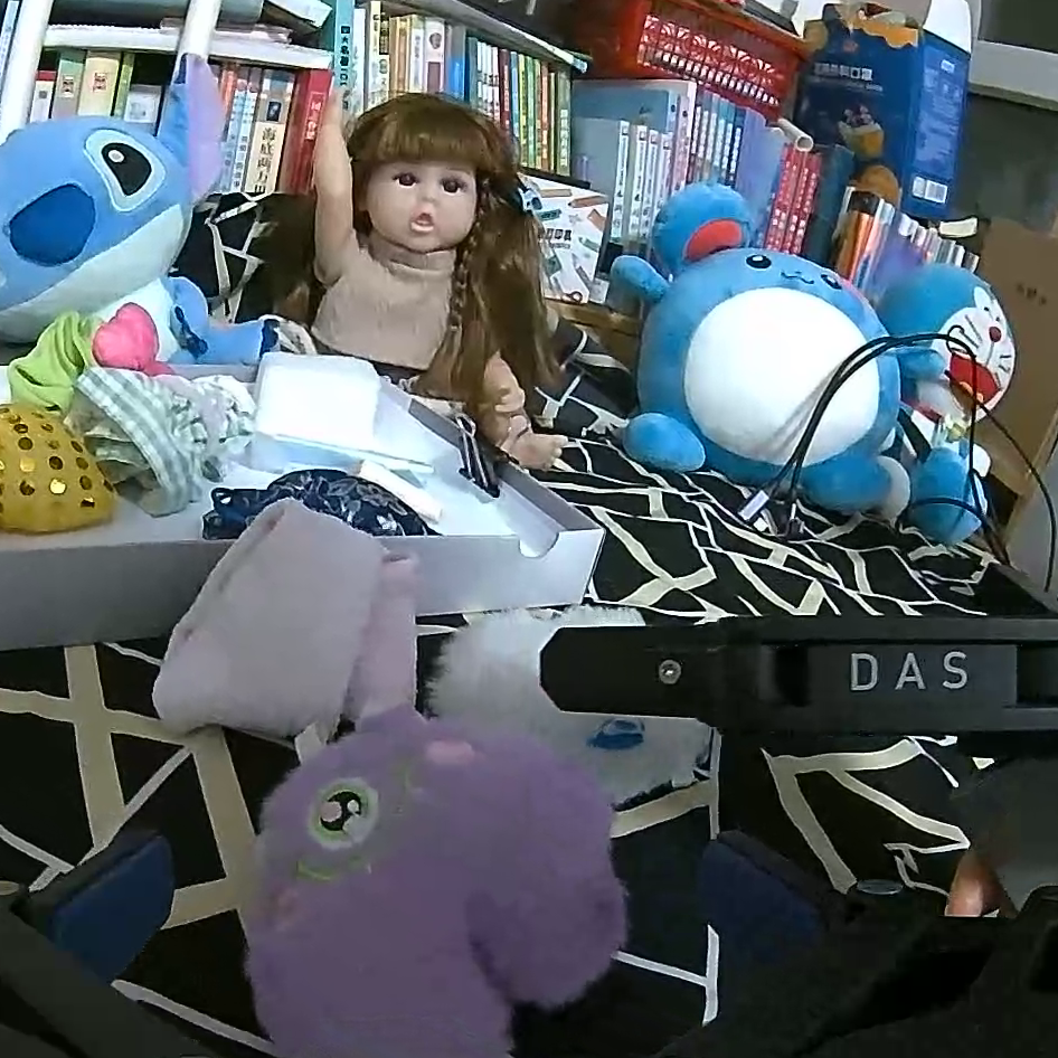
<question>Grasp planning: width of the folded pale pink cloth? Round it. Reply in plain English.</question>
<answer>6 cm</answer>
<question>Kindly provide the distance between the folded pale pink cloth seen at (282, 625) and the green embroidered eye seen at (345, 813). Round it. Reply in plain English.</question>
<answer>~7 cm</answer>
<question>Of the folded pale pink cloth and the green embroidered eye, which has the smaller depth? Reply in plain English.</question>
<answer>The green embroidered eye.</answer>
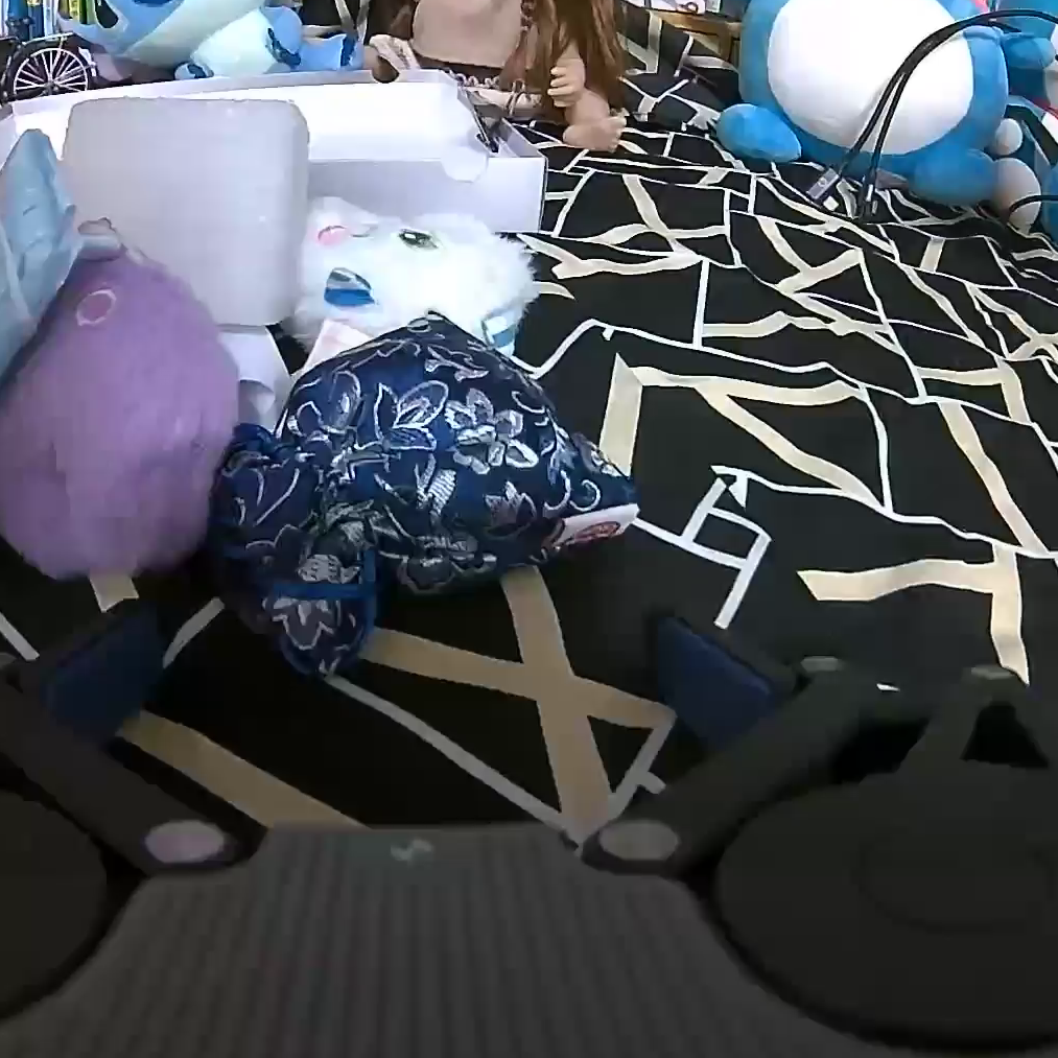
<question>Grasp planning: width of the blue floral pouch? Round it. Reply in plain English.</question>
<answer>6 cm</answer>
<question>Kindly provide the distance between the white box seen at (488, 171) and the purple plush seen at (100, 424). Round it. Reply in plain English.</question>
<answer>~22 cm</answer>
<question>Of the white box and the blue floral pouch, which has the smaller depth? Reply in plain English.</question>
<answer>The blue floral pouch.</answer>
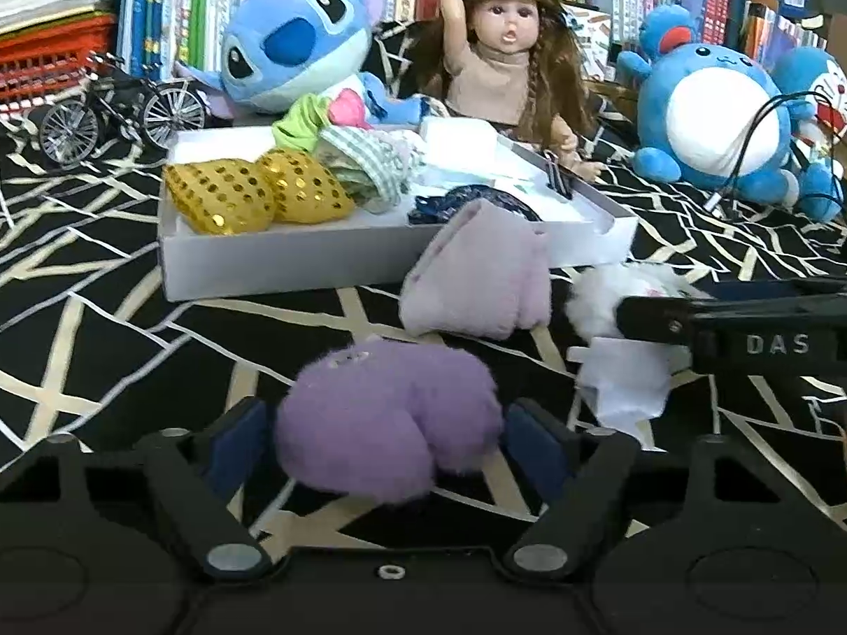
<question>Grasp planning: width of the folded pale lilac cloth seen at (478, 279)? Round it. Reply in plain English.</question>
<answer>6 cm</answer>
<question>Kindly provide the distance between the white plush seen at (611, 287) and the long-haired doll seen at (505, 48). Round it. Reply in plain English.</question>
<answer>~35 cm</answer>
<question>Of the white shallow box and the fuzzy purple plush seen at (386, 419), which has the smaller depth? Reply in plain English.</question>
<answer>The fuzzy purple plush.</answer>
